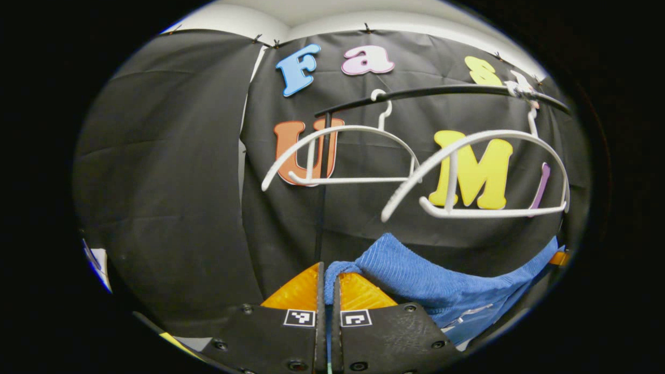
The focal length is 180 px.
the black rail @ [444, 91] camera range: 164 mm
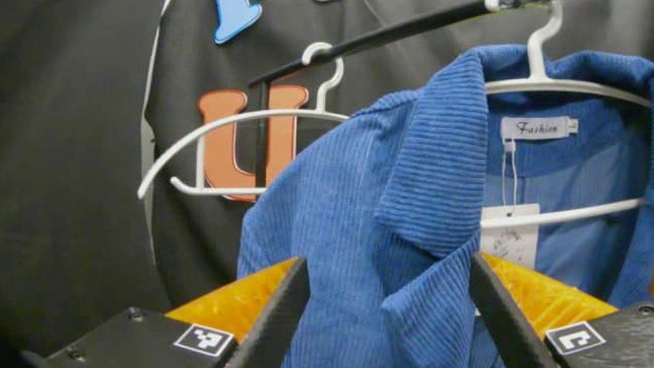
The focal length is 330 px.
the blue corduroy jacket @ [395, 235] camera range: 171 mm
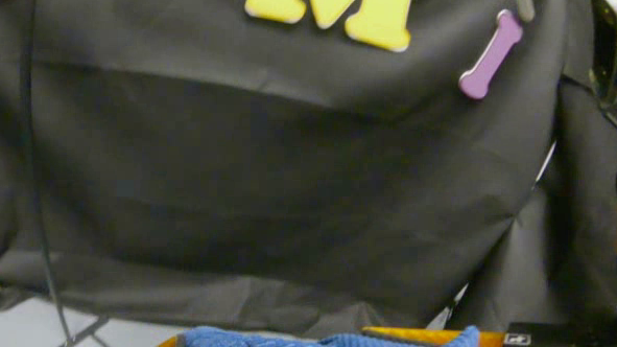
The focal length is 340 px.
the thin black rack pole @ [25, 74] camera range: 332 mm
